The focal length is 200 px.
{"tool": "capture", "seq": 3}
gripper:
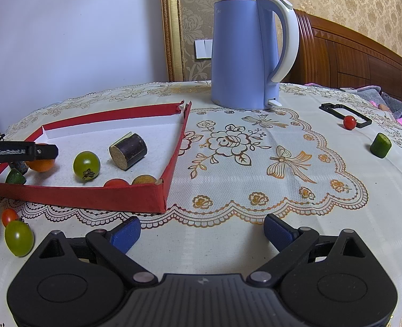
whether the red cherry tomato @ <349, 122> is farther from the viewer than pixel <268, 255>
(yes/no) Yes.
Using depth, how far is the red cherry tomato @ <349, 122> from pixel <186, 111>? Around 29.1 centimeters.
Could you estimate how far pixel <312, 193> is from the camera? Around 17.6 centimeters.
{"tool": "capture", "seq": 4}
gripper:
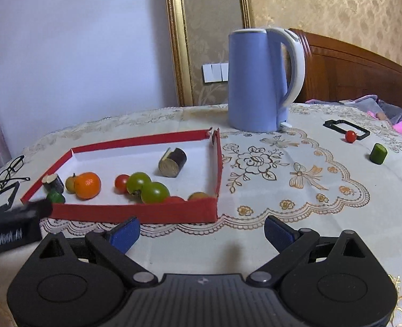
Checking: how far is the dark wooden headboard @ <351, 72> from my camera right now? Around 89.8 centimeters.
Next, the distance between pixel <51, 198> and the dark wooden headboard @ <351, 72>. Around 149.0 centimeters.
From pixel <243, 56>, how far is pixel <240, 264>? Around 37.5 centimeters.
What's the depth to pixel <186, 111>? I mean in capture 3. Around 27.0 centimeters.
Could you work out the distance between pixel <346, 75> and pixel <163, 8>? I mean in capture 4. Around 110.2 centimeters.
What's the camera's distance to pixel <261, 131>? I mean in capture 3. Around 28.6 centimeters.
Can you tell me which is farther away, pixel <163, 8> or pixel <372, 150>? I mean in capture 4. Pixel <163, 8>.
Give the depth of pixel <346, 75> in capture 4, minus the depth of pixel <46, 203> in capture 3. 72.2 centimeters.
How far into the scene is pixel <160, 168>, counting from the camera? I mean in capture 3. Around 22.2 centimeters.
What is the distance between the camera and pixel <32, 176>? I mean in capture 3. Around 22.3 centimeters.
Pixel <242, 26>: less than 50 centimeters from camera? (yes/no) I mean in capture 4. No.
